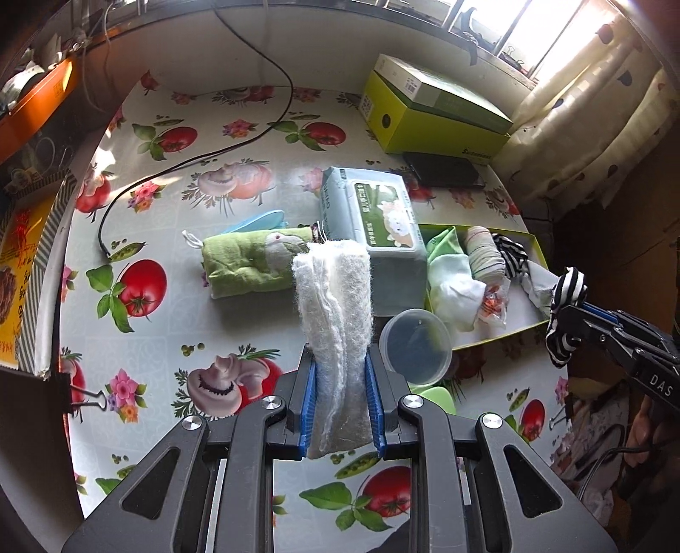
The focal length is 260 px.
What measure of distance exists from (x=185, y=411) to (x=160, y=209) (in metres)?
0.243

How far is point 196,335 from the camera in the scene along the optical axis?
0.231m

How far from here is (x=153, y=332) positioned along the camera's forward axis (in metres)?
0.220

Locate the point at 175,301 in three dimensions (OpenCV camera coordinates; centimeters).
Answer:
(-17.2, 1.7, 23.7)

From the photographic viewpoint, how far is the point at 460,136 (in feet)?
1.231

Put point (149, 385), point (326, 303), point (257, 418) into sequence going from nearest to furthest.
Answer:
point (257, 418) < point (326, 303) < point (149, 385)

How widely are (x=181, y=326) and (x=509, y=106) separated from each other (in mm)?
775

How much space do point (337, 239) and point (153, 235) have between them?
22.3 centimetres

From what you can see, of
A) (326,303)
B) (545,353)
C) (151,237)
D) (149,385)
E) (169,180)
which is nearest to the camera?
(326,303)

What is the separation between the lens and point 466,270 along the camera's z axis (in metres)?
0.269

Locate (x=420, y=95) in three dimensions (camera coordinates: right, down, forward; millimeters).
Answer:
(117, -268, 285)

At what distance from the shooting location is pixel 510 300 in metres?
0.335

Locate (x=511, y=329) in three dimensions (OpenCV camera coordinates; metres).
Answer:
(0.254, 0.064, 0.318)

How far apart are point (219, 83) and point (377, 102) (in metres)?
0.305

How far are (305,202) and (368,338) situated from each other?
9.64 inches

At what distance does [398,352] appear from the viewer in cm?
21.1

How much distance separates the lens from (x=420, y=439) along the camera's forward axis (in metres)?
0.062

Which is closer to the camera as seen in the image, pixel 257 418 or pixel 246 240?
pixel 257 418

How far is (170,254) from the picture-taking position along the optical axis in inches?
9.93

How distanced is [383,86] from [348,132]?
0.106 m

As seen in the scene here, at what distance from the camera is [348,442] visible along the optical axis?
108 mm

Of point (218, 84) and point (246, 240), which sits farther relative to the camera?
point (218, 84)

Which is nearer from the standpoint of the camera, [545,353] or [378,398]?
[378,398]
